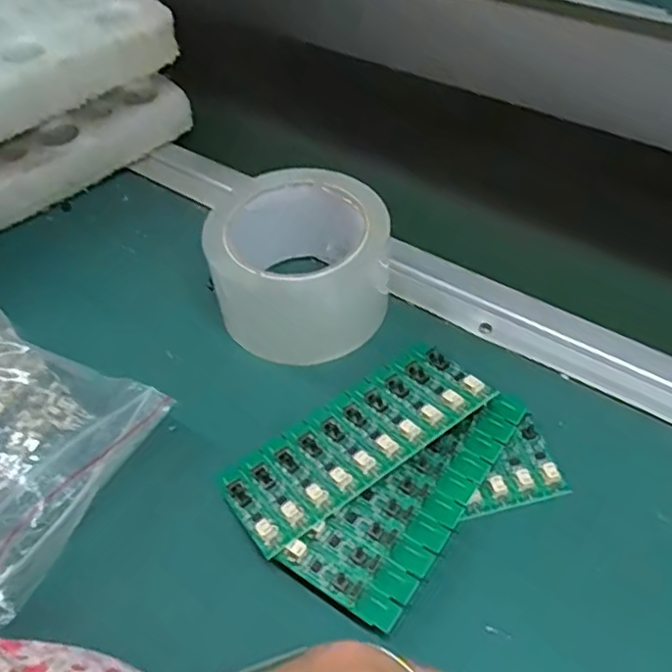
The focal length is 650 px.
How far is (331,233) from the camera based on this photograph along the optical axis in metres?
0.410

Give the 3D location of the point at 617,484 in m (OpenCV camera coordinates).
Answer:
(0.141, 0.074, 0.327)

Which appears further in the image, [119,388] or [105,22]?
[105,22]

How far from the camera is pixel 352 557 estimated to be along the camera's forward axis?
29.1 centimetres

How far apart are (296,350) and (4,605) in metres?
0.190

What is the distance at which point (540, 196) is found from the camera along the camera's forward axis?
46.7 centimetres

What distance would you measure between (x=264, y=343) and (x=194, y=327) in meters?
0.182

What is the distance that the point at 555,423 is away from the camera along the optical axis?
34.8cm

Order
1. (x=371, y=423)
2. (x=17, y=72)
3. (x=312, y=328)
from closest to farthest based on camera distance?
1. (x=371, y=423)
2. (x=312, y=328)
3. (x=17, y=72)

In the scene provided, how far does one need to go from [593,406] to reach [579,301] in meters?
0.144

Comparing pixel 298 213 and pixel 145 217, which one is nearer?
pixel 298 213

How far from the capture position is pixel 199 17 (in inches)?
19.60

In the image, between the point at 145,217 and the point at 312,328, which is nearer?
the point at 312,328

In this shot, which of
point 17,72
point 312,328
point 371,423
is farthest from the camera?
point 17,72

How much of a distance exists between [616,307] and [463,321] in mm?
153

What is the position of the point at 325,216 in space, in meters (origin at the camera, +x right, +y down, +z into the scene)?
(-0.006, -0.074, 0.406)

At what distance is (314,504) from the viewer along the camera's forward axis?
30.2 centimetres

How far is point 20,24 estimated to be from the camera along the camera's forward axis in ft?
1.839

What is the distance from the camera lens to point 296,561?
29.1 centimetres

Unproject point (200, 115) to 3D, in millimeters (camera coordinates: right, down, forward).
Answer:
(-112, -182, 537)

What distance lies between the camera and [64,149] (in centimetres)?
49.0

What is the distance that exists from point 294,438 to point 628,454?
0.564 ft

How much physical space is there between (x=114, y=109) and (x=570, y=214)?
35.2cm
